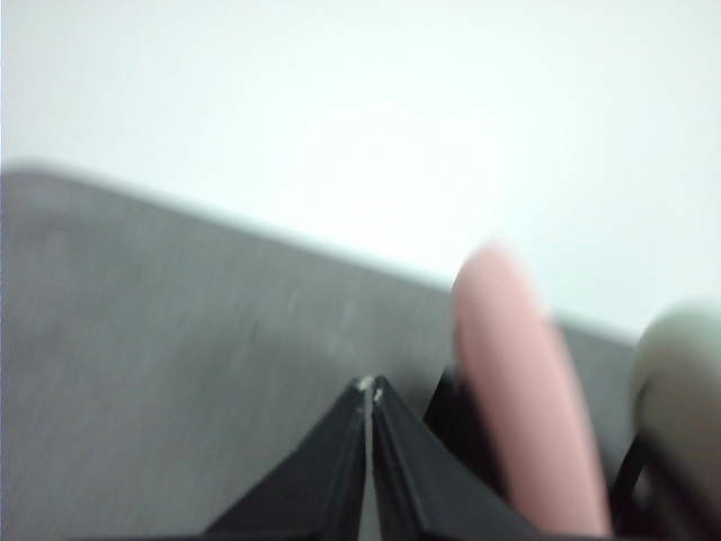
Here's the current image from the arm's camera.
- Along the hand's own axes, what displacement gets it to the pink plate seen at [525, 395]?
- Right: 7.0 cm / down: 6.3 cm / forward: 9.2 cm
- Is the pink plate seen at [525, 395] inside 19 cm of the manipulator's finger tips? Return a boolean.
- True
